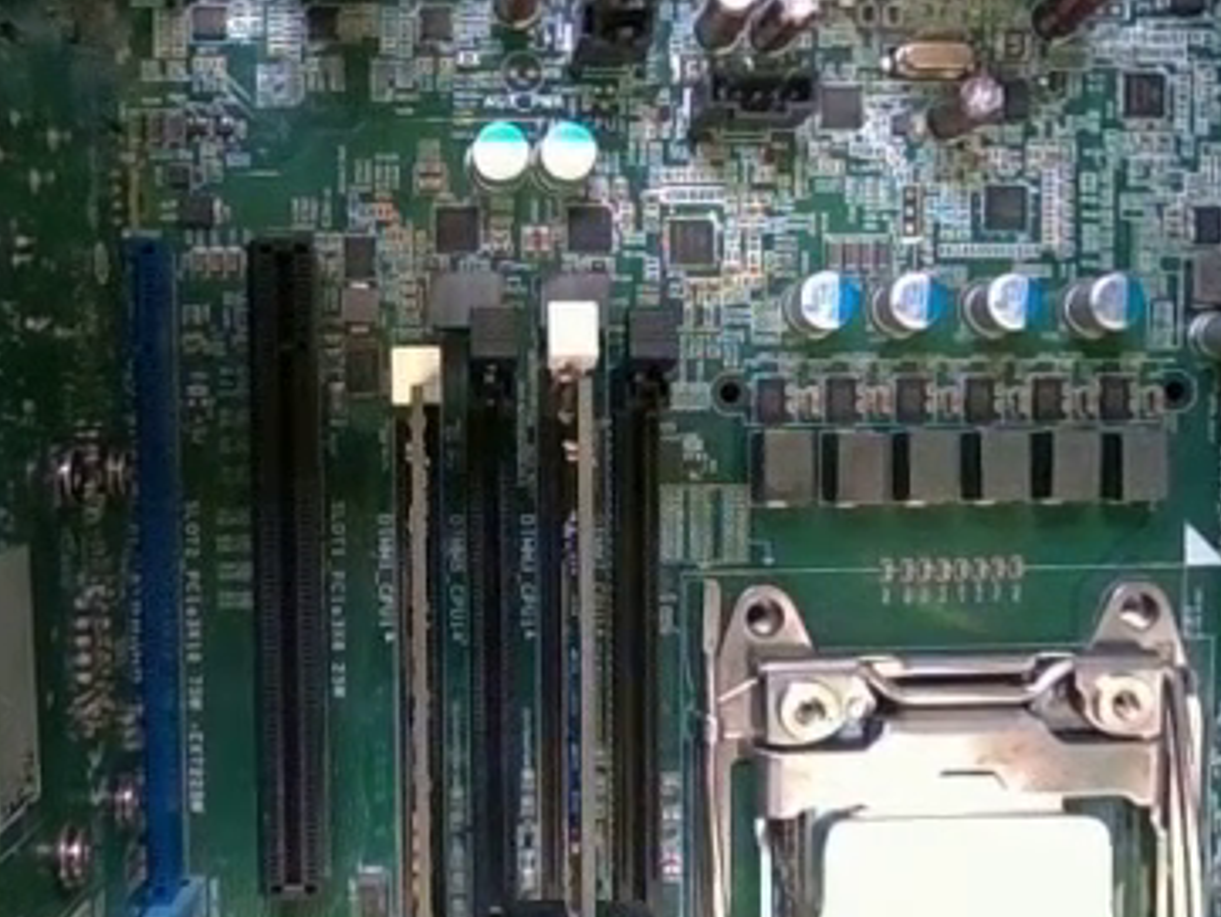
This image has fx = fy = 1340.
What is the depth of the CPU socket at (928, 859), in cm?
19.8
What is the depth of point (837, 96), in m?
0.19
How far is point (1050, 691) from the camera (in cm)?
19.2
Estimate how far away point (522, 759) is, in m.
0.19
